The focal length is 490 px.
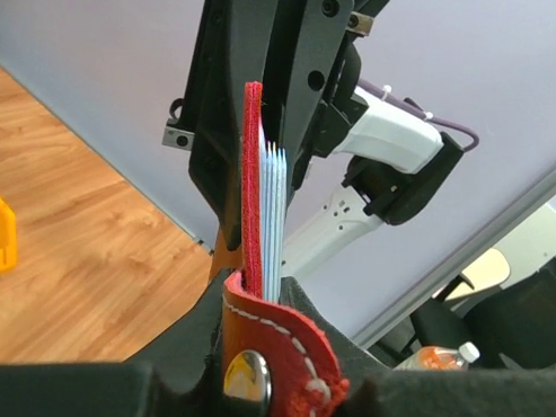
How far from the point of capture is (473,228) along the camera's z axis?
860mm

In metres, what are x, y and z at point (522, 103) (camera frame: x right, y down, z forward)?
(0.386, -0.166, 0.779)

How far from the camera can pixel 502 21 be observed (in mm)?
751

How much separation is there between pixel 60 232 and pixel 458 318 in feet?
8.386

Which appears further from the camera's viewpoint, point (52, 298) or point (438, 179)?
point (52, 298)

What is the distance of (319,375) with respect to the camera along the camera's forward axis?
0.228 ft

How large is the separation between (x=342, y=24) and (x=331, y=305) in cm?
82.0

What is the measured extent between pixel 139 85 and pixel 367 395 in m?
0.974

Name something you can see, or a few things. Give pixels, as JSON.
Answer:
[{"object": "card holder", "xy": [253, 165]}]

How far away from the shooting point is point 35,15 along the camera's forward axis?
3.093 ft

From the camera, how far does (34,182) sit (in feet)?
2.441

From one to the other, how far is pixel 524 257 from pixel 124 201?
11.772ft

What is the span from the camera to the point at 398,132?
18.28 inches

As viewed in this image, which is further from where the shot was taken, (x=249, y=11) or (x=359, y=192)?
(x=359, y=192)

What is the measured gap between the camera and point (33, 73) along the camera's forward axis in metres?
0.986

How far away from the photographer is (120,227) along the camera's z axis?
80.3 centimetres

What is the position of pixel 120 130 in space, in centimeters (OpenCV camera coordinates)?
(-32.1, -15.9, 97.9)

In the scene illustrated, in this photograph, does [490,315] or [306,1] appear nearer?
[306,1]
